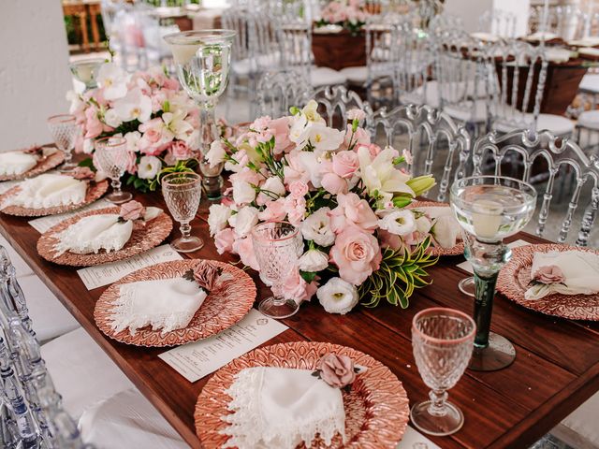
the pink flower arrangement at (323, 205) width across (meters) = 0.5
lens-to-pink flower arrangement at (323, 205) distance (meters) = 1.9
the copper textured charger plate at (206, 315) major axis length (meters) = 0.3
